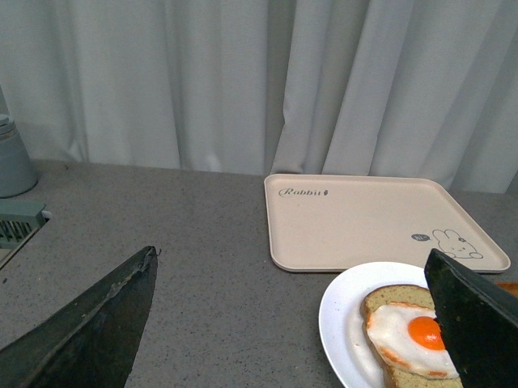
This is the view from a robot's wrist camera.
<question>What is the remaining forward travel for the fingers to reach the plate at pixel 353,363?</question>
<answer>0.128 metres</answer>
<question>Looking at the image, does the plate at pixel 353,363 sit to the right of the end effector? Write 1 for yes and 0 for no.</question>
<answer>1</answer>
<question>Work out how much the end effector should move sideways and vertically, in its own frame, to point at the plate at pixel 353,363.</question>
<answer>right 0.090 metres, down 0.255 metres</answer>
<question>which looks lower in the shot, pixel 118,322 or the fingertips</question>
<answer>pixel 118,322</answer>
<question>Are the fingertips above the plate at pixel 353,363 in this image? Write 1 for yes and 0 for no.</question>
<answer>1</answer>
